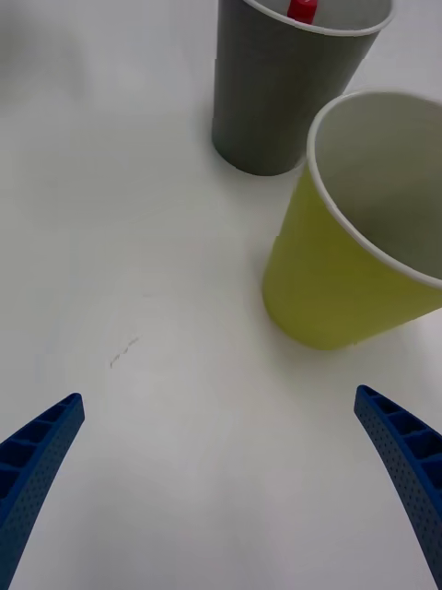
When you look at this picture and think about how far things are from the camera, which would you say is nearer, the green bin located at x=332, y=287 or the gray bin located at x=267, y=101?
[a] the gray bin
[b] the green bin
[b]
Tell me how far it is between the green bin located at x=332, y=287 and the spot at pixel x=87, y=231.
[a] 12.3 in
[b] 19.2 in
[a]
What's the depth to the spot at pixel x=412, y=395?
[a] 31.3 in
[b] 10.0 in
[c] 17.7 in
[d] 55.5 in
[c]
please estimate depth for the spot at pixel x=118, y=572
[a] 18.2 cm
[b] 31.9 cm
[b]
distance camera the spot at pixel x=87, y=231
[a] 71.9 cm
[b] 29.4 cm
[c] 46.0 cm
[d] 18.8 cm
[c]
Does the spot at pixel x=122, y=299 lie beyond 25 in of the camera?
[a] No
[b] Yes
[a]
